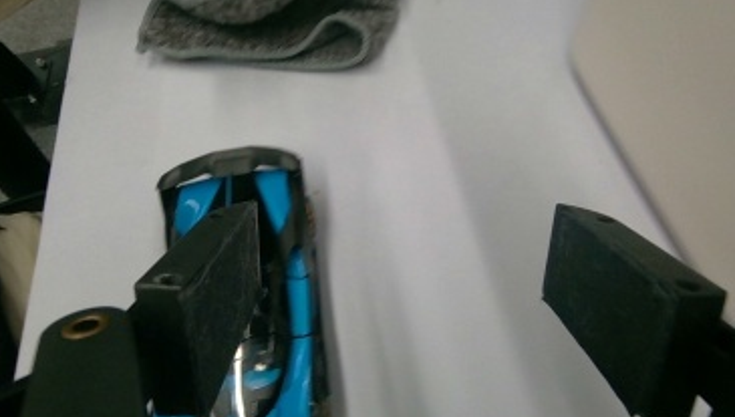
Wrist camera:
Question: How far away does the car at (x=299, y=305) sit from the point where this was shot? Reply in plain English.
Answer: 17.8cm, roughly.

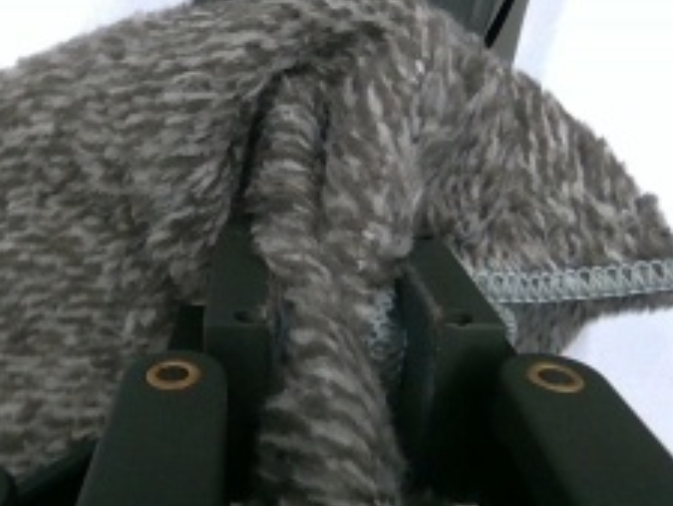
Question: How far away does the grey cloth at (x=127, y=214) sit from the point where this was shot? Reply in plain English.
Answer: 9.1cm, roughly.

